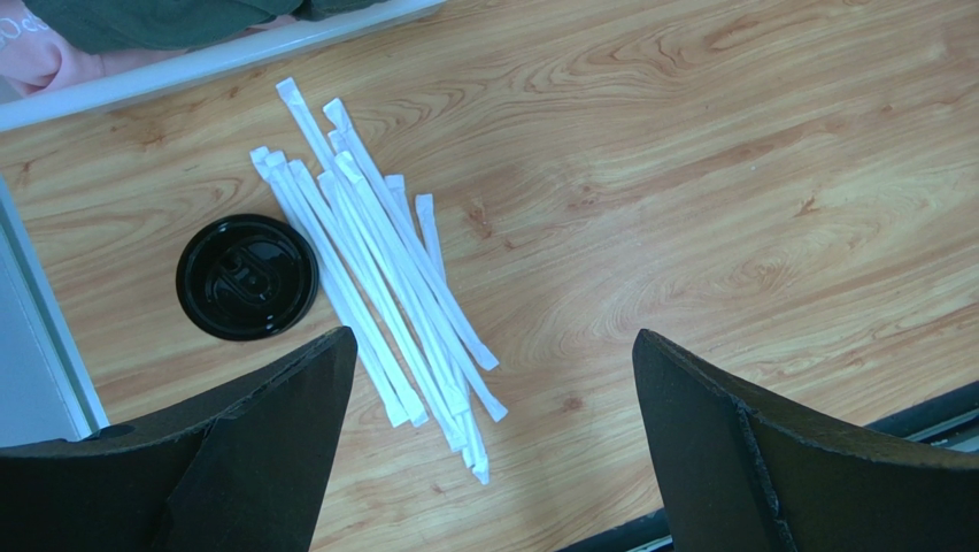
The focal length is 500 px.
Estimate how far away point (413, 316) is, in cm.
39.0
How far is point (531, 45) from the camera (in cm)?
39.5
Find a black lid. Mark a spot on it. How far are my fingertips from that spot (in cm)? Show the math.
Where the fingertips would meet: pixel (493, 342), depth: about 14.9 cm
Black lid: pixel (246, 269), depth: about 36.3 cm
Ahead = object depth - fingertip depth = 36.3 - 14.9 = 21.4 cm
Right of the fingertips: about -18.3 cm
Down from the fingertips: about -2.6 cm
Total distance = sqrt(ahead^2 + right^2 + down^2) = sqrt(21.4^2 + (-18.3)^2 + (-2.6)^2) = 28.3 cm
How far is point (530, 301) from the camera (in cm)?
40.6
